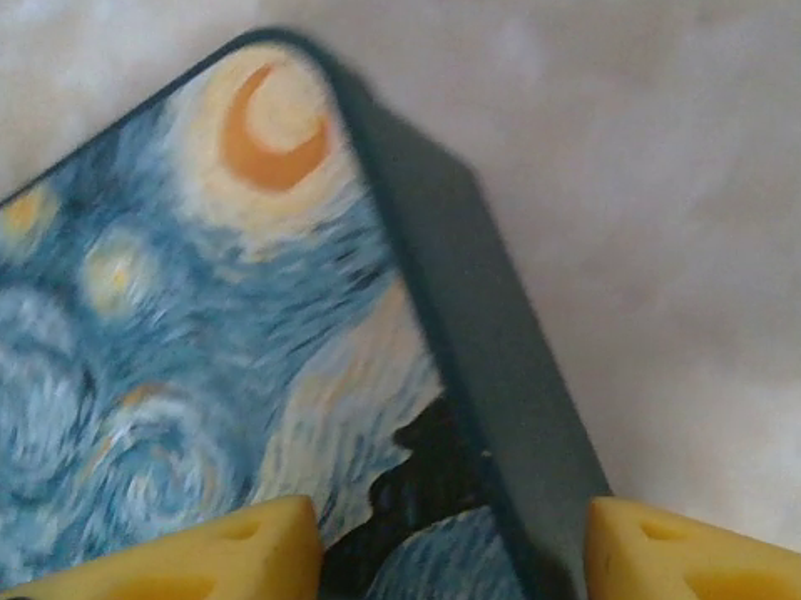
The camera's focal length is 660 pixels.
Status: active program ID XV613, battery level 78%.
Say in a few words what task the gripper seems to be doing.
Grasping a painted box
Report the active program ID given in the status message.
The active program ID is XV613.
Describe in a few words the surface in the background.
Pale, mottled beige surface
In the wrist camera image, does the gripper need to move up or down to point straight at the tin near column 127, row 326? Answer in a sentence.
The gripper, to aim squarely at the tin near column 127, row 326, must move in the image up.
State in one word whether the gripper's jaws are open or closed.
Open
How far must I translate sideways so my jaws align with the tin near column 127, row 326? Answer in a sentence.
Centering the tool tip on the tin near column 127, row 326 calls for a sideways translation of 5.2 cm to the left.
How far should I advance the hand so its fingertips are level with the tin near column 127, row 326? Answer in a sentence.
The forward offset of the tin near column 127, row 326 from the gripper's fingertips along the approach axis is 2.4 cm.
